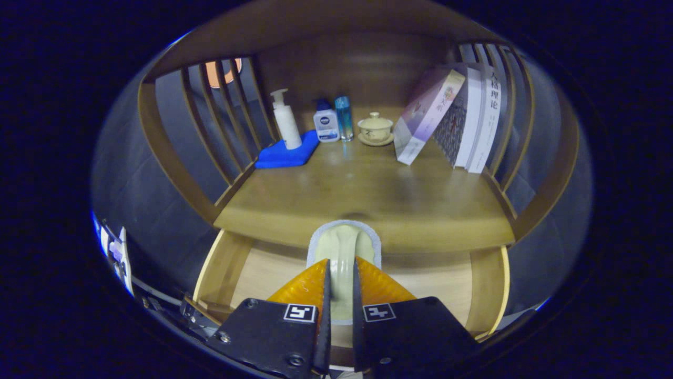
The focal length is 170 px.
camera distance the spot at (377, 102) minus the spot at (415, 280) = 0.113 meters
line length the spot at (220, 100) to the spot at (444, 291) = 0.616 meters
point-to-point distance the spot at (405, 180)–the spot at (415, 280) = 0.208 meters
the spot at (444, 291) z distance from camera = 0.207 meters
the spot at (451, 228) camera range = 0.189 meters
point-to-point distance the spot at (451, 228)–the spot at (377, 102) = 0.355 meters
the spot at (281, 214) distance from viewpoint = 0.254 meters
